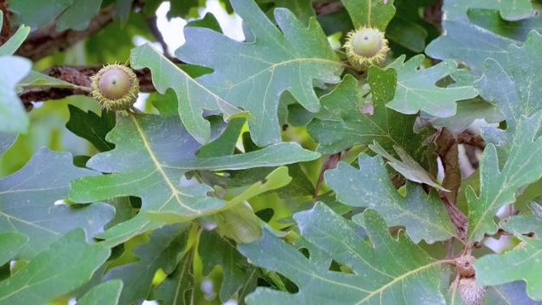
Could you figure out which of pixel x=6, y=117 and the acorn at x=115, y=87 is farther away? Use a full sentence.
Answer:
Of pixel x=6, y=117 and the acorn at x=115, y=87, the one with the larger depth is the acorn at x=115, y=87.
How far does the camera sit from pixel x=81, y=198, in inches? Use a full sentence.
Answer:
From the viewpoint of this photo, pixel x=81, y=198 is 18 inches away.
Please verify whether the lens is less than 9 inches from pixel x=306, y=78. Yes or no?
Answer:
no
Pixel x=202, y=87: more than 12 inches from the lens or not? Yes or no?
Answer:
yes
